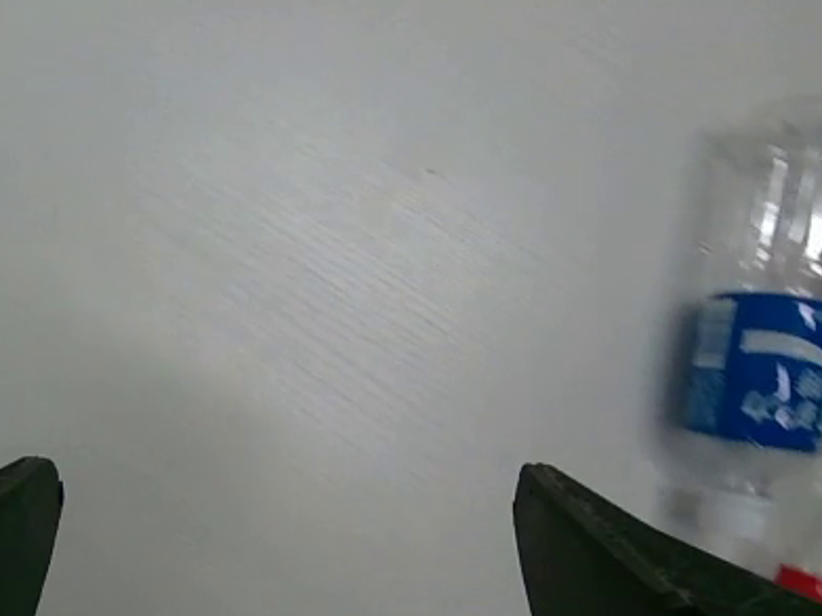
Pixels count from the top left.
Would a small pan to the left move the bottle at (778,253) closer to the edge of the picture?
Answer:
Yes.
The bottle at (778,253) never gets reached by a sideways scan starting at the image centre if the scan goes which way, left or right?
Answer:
Left.
